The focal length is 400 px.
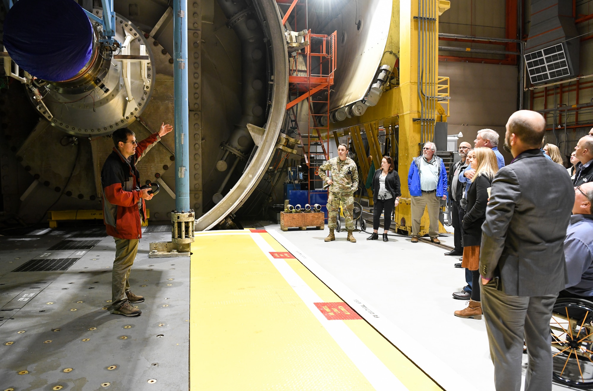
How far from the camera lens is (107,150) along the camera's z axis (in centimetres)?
722

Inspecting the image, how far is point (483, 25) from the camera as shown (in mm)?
14906

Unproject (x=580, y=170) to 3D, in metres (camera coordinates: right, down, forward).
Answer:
(2.50, -0.22, 3.51)

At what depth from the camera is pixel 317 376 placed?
2322 mm

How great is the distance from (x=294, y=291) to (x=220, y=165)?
4974mm

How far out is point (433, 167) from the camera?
6289mm

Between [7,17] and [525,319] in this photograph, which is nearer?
[525,319]

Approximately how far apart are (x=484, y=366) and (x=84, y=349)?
2.58 metres

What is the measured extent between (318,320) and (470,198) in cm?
155

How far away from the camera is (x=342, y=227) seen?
7.96 meters

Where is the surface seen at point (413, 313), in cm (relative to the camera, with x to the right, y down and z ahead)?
(98, 99, 337)

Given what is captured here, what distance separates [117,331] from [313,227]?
523 centimetres

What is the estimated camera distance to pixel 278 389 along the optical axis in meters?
2.20

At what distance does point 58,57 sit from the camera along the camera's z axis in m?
3.60

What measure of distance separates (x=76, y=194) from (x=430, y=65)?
22.4 ft

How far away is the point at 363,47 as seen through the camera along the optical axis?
9000mm

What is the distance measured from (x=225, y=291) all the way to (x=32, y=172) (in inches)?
212

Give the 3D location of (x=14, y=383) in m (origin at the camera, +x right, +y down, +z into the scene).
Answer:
(-1.55, 1.04, 2.21)

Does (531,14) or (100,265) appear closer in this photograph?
(100,265)

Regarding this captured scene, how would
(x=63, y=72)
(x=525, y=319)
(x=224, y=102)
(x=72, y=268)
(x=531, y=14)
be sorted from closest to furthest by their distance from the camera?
(x=525, y=319), (x=63, y=72), (x=72, y=268), (x=224, y=102), (x=531, y=14)

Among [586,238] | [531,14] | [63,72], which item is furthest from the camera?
[531,14]

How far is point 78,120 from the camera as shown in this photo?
6543 millimetres

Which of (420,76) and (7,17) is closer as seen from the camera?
(7,17)
